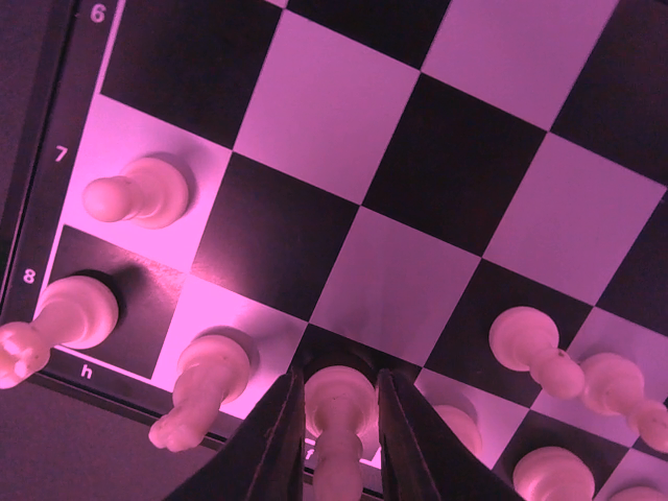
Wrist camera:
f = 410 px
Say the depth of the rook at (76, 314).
The depth is 0.091 meters.
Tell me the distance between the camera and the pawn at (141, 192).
Maybe 0.079 meters.
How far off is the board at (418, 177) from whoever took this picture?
About 0.092 meters from the camera.
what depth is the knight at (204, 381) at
I'd estimate 0.087 meters.
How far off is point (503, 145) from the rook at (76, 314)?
Best guess: 0.103 meters.
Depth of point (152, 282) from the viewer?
The depth is 0.099 meters.
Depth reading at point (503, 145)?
The depth is 0.091 meters.
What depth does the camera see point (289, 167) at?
I'd say 0.092 meters.
